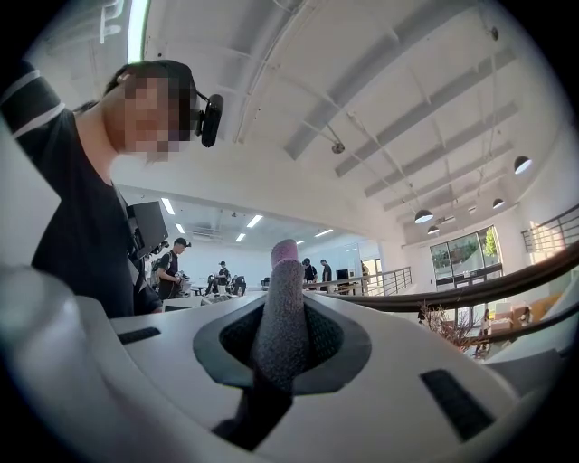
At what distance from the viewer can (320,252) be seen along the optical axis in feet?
19.797

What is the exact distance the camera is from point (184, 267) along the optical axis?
16.258 ft

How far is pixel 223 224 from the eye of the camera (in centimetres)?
585.1

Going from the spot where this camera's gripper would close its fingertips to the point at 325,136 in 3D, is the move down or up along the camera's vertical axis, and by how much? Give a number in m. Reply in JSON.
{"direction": "up", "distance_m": 1.423}

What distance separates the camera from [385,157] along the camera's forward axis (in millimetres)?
2936

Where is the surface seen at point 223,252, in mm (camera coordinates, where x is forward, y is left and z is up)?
(5873, 2842, -1196)

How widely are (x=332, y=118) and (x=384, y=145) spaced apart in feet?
4.973

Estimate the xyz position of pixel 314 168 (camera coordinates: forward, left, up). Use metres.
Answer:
(3.230, -0.719, 1.444)

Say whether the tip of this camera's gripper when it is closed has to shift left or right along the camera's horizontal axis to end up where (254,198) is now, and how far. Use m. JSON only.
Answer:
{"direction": "left", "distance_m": 0.494}

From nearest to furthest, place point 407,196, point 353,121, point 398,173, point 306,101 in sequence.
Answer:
point 306,101, point 353,121, point 398,173, point 407,196

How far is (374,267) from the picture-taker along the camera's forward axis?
4.677 m

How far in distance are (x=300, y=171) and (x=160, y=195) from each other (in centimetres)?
267.1

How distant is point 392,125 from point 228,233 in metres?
6.849

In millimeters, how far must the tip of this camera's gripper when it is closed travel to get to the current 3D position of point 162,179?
2300

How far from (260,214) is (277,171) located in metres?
0.965

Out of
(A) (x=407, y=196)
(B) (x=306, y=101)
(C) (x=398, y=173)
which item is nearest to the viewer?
(B) (x=306, y=101)

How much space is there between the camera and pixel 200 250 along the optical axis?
17.931 ft

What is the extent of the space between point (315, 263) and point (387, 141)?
5.250 metres

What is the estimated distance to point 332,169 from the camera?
11.892ft

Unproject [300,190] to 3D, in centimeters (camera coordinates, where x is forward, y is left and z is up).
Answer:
(278.9, -31.8, 75.4)

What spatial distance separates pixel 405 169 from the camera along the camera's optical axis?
3127 mm

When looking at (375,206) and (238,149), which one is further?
(375,206)

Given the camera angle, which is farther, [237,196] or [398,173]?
[398,173]

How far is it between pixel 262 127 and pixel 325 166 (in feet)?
6.488

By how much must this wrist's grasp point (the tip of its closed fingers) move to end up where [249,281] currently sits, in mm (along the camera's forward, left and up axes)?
(5718, 1625, -2436)

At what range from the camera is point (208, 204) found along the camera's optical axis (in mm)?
1902
